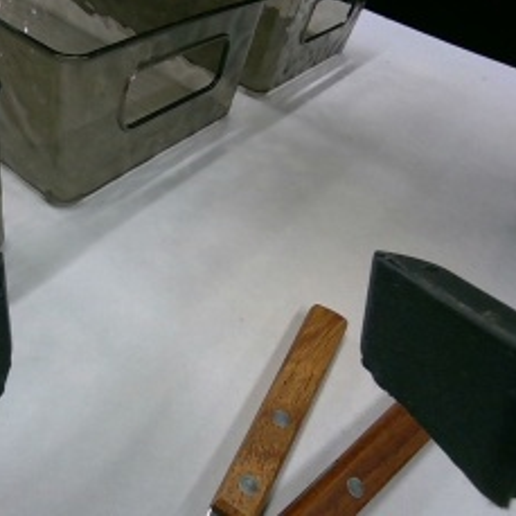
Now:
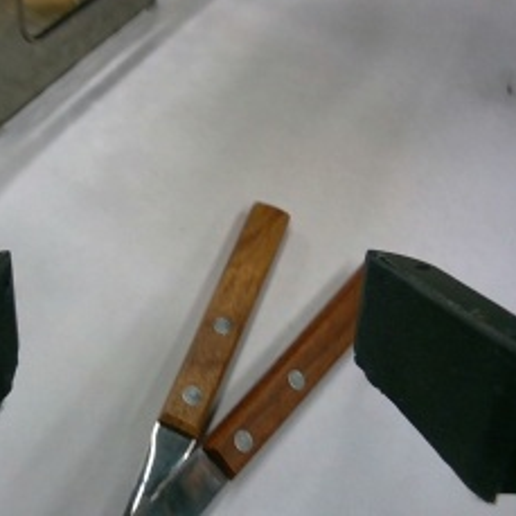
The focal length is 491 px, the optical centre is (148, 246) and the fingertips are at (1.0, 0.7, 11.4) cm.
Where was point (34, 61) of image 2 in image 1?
[121, 148]
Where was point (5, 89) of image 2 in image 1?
[91, 167]
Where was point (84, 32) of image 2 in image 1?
[166, 130]
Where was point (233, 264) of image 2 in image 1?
[292, 360]
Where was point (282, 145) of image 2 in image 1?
[340, 256]
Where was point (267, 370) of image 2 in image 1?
[324, 472]
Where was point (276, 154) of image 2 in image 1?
[334, 264]
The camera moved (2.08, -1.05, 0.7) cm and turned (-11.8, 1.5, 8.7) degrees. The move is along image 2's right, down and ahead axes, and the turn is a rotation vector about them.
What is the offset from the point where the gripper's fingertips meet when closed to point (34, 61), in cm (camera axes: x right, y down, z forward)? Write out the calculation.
In image 1: (121, 148)
Lens distortion: small
Without the rotation = (121, 148) rotated by (11.8, -1.5, -8.7) degrees = (82, 44)
Disparity in x = 82 - 34 = 48 px
Pixels from centre = 82 - 148 = -66 px
Depth = (focal length * move right - pixels from centre * move ahead) / disparity = (491 * 2.08 - (-66) * 0.7) / 48 = (1021.28 - (-46.2)) / 48 = 1067.48 / 48 = 22.2 cm
Right of the camera = (x - centre x) * depth / focal length = (34 - 148) * 22.2 / 491 = -5.2 cm
Down from the camera = (y - centre y) * depth / focal length = (61 - 246) * 22.2 / 491 = -8.4 cm
Offset = (right, down, depth) - fingertips = (-5.2, -8.4, 22.2) - (1.0, 0.7, 11.4) = (-6.2, -9.1, 10.8) cm
Between the fingers? no
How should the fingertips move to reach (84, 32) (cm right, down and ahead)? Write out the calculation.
In image 1: (166, 130)
Lens distortion: small
Without the rotation = (166, 130) rotated by (11.8, -1.5, -8.7) degrees = (127, 16)
Disparity in x = 127 - 84 = 43 px
Pixels from centre = 127 - 148 = -21 px
Depth = (focal length * move right - pixels from centre * move ahead) / disparity = (491 * 2.08 - (-21) * 0.7) / 43 = (1021.28 - (-14.7)) / 43 = 1035.98 / 43 = 24.1 cm
Right of the camera = (x - centre x) * depth / focal length = (84 - 148) * 24.1 / 491 = -3.1 cm
Down from the camera = (y - centre y) * depth / focal length = (32 - 246) * 24.1 / 491 = -10.5 cm
Offset = (right, down, depth) - fingertips = (-3.1, -10.5, 24.1) - (1.0, 0.7, 11.4) = (-4.1, -11.2, 12.7) cm
Between the fingers? no
